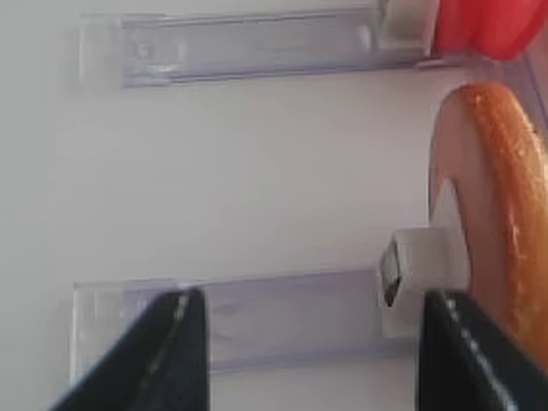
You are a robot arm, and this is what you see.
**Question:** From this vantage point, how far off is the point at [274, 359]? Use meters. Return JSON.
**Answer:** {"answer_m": 0.328}

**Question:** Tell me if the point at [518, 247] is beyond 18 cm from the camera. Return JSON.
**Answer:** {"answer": true}

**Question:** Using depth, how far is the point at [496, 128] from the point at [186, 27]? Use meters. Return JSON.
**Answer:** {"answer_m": 0.182}

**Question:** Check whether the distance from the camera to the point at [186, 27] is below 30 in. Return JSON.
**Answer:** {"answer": true}

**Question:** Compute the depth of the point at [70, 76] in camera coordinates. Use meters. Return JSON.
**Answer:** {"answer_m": 0.388}

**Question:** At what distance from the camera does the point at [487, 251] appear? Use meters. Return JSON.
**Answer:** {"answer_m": 0.260}

